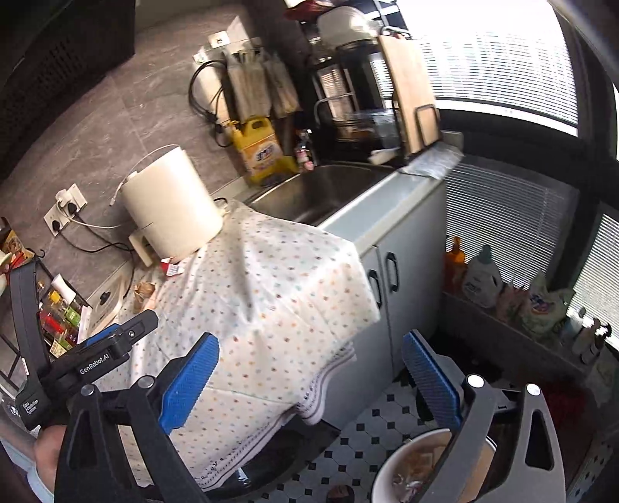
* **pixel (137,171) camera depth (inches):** 22.5
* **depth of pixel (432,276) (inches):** 27.6
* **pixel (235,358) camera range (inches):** 12.5
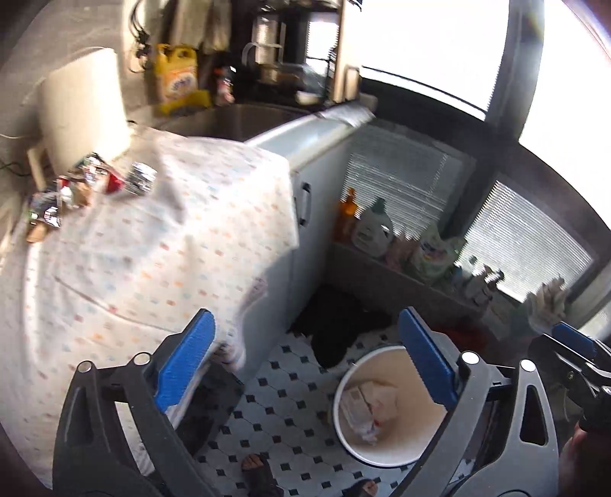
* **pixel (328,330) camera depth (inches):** 43.7
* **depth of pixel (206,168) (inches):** 12.6
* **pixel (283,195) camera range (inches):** 15.1
